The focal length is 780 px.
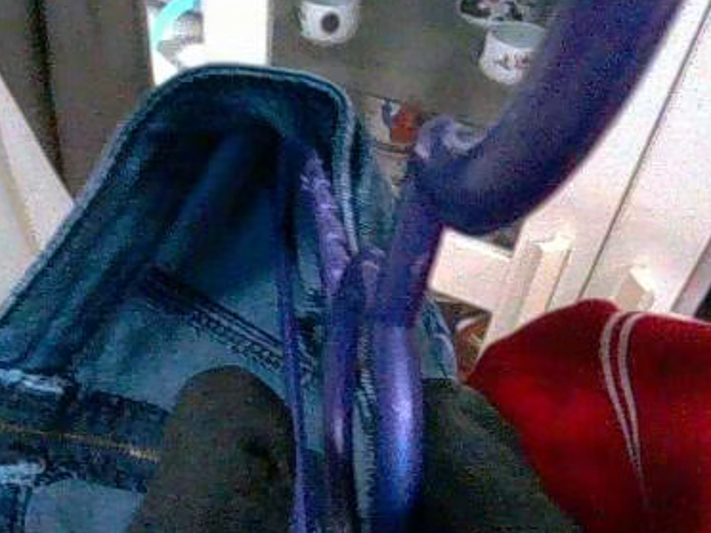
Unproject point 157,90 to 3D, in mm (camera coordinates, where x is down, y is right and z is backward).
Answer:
(-34, -39, -151)

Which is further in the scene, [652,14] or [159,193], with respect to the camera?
[159,193]

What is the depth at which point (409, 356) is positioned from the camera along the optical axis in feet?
0.242

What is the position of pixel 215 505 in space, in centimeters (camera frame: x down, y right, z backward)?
(2.0, -1.2, -6.3)

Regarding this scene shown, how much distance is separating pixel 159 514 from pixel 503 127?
0.043m

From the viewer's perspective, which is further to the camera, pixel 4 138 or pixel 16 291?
pixel 4 138

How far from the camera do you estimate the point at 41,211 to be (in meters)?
0.379

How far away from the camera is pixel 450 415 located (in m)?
0.076

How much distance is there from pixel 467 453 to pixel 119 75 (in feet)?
3.283

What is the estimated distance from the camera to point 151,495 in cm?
6.7

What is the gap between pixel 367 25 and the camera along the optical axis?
78.6 centimetres

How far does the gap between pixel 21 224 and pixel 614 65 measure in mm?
355

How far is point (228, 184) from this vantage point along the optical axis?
169 millimetres

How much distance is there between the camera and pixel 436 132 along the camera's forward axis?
0.065 m

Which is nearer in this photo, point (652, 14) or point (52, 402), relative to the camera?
point (652, 14)

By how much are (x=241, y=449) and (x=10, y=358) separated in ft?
0.452

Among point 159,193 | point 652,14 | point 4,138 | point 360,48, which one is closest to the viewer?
point 652,14

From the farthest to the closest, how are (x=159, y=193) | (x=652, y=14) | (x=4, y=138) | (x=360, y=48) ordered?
(x=360, y=48) → (x=4, y=138) → (x=159, y=193) → (x=652, y=14)

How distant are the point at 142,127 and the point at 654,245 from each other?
1.820 feet

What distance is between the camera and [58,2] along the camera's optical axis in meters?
0.928

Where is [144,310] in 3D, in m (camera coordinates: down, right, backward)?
(0.011, -0.051, -0.185)

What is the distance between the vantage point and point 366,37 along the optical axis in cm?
79.2

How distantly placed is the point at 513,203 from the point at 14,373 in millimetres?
161
